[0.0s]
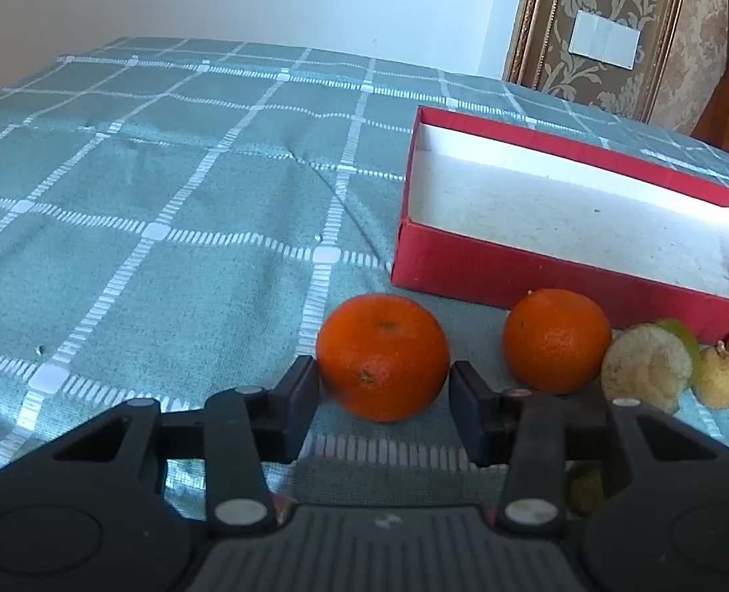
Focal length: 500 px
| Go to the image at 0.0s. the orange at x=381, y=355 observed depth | 0.142 metres. |
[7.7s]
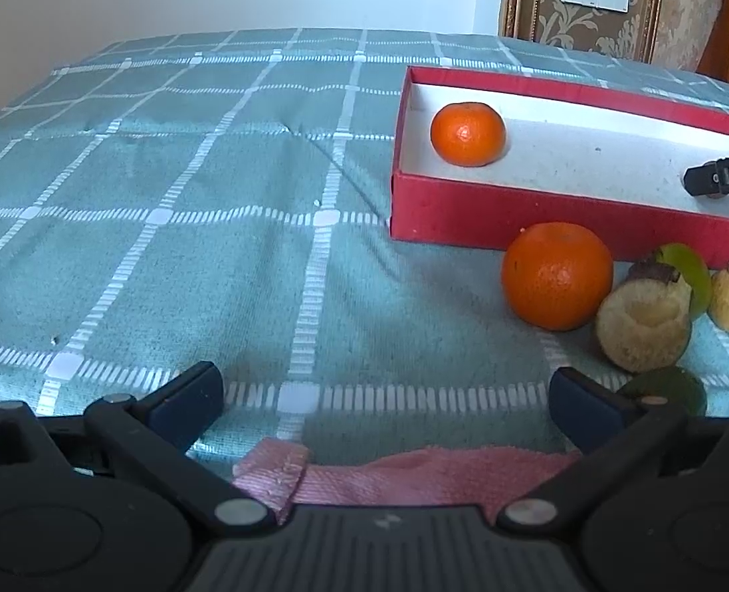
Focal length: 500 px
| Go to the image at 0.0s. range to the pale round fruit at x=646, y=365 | 0.151 metres. |
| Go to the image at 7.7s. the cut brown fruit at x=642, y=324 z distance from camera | 0.145 metres. |
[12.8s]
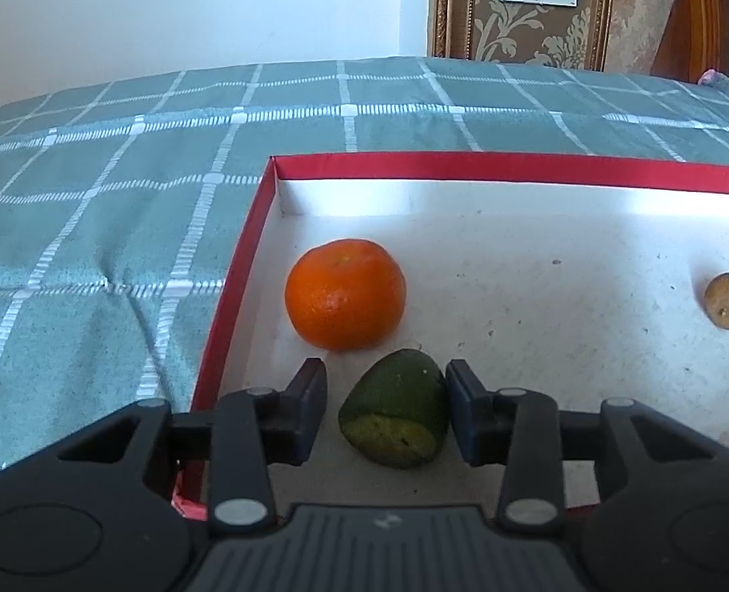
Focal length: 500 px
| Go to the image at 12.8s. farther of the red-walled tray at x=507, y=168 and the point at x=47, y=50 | The point at x=47, y=50. |
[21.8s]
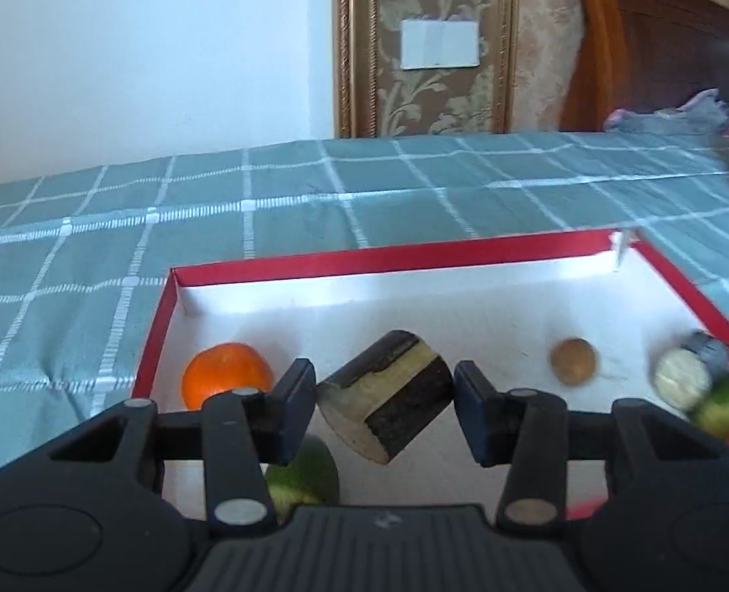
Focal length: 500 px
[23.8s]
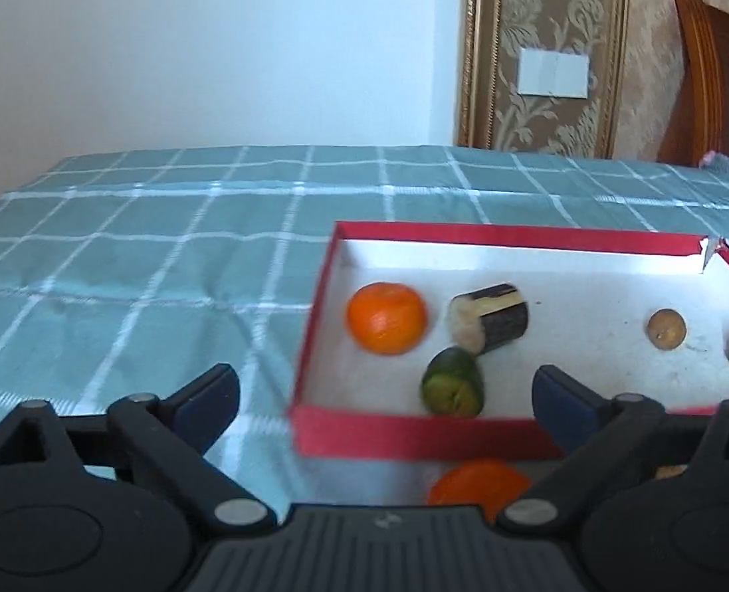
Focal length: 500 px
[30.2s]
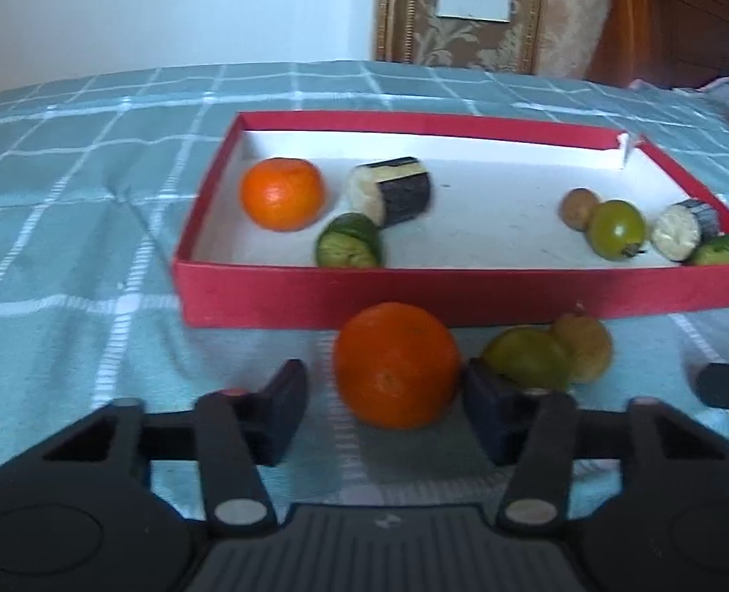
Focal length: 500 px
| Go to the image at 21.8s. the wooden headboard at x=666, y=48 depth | 1.051 metres. |
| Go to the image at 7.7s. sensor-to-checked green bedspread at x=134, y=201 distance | 0.248 metres. |
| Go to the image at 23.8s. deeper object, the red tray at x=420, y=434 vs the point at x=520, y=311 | The point at x=520, y=311. |
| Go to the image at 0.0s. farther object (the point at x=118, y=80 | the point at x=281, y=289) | The point at x=118, y=80. |
